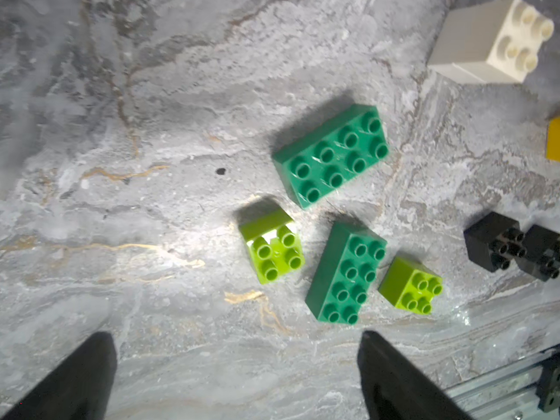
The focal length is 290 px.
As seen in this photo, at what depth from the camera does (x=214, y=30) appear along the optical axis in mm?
139

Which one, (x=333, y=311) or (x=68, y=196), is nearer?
(x=68, y=196)

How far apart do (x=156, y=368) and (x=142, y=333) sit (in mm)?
30

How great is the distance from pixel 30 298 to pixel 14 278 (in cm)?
1.4

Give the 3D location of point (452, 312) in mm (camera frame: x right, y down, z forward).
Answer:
(150, 83, 293)

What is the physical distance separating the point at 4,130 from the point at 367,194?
212mm

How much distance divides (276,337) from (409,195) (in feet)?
0.45

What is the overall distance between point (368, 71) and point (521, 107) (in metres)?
0.13

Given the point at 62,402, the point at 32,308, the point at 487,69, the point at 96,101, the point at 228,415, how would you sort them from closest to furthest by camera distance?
the point at 62,402 < the point at 96,101 < the point at 32,308 < the point at 487,69 < the point at 228,415

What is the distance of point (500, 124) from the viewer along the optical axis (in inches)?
9.23

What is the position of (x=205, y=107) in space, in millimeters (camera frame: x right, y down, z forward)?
(-40, -52, 150)

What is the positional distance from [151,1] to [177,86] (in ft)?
0.12

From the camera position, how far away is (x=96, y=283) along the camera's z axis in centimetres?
16.0

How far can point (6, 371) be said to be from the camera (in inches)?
6.17

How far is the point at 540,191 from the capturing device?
27.8cm

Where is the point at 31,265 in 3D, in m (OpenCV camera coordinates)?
(-0.134, 0.028, 0.142)

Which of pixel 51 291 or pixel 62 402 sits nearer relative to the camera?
pixel 62 402

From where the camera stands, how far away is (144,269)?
6.60 inches

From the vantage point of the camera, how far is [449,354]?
12.36 inches

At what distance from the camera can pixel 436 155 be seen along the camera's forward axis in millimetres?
223

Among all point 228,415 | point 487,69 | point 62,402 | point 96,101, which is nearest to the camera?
point 62,402

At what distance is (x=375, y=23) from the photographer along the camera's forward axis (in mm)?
171

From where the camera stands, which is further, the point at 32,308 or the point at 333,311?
the point at 333,311
